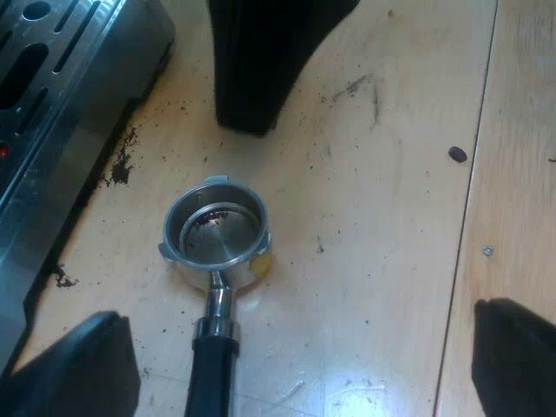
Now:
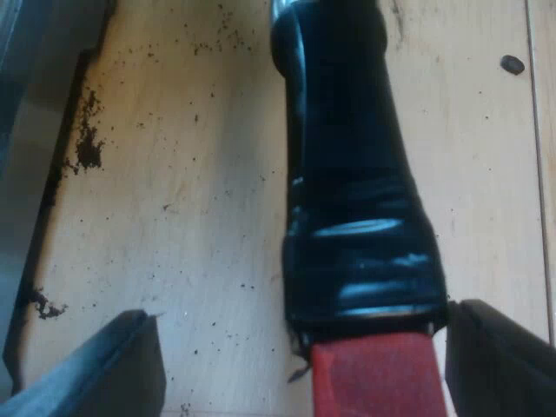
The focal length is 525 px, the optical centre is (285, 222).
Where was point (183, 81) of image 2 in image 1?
[202, 130]
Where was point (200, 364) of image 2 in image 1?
[165, 340]
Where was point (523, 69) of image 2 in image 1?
[466, 159]
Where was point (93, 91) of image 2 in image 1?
[134, 128]
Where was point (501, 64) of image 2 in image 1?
[449, 153]
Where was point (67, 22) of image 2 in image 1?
[123, 76]
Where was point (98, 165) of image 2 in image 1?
[125, 182]
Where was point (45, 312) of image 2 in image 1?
[61, 282]
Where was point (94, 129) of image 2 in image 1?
[128, 155]
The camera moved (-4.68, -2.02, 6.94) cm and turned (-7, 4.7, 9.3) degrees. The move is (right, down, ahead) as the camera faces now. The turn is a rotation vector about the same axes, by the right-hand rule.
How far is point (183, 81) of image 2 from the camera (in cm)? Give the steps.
Match in image 1: (202, 130)
Lens distortion: small
Without the rotation = (202, 130) rotated by (7, -4.7, -9.3) degrees = (134, 79)
Disparity in x = 134 - 183 = -49 px
Pixels from centre = 134 - 285 = -151 px
Depth = (focal length * move right - pixels from centre * move ahead) / disparity = (525 * (-4.68) - (-151) * 6.94) / (-49) = (-2457 - (-1047.94)) / (-49) = -1409.06 / (-49) = 28.8 cm
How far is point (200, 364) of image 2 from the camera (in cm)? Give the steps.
Match in image 1: (165, 340)
Lens distortion: small
Without the rotation = (165, 340) rotated by (7, -4.7, -9.3) degrees = (138, 297)
Disparity in y = 297 - 364 = -67 px
Pixels from centre = 297 - 222 = 75 px
Depth = (focal length * move down - pixels from centre * move ahead) / disparity = (525 * (-2.02) - 75 * 6.94) / (-67) = (-1060.5 - 520.5) / (-67) = -1581 / (-67) = 23.6 cm
